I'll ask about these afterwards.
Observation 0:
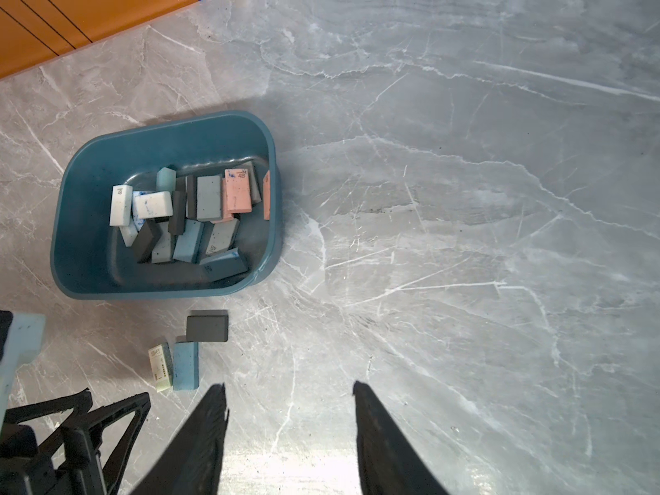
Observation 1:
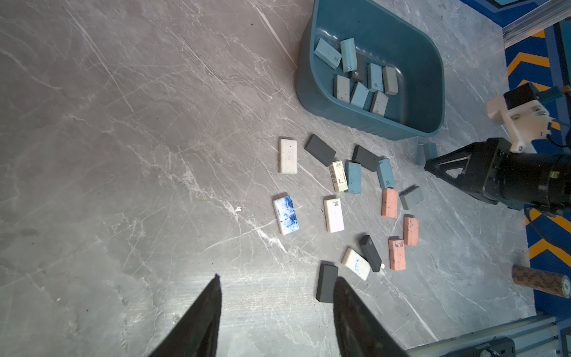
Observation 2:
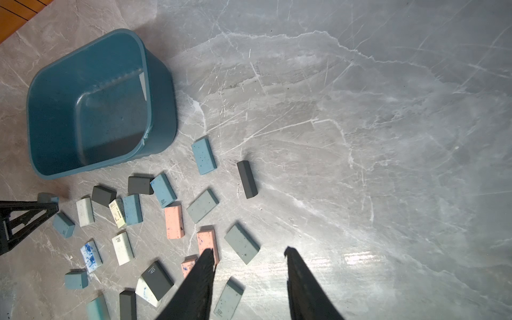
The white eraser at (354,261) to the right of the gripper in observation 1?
yes

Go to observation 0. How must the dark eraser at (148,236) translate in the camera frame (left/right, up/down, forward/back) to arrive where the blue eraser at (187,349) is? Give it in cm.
right by 5.0 cm / down by 11.1 cm / back by 1.8 cm

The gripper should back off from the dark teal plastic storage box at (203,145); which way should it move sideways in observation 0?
right

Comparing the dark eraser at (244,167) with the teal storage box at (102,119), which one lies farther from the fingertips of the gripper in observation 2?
the teal storage box

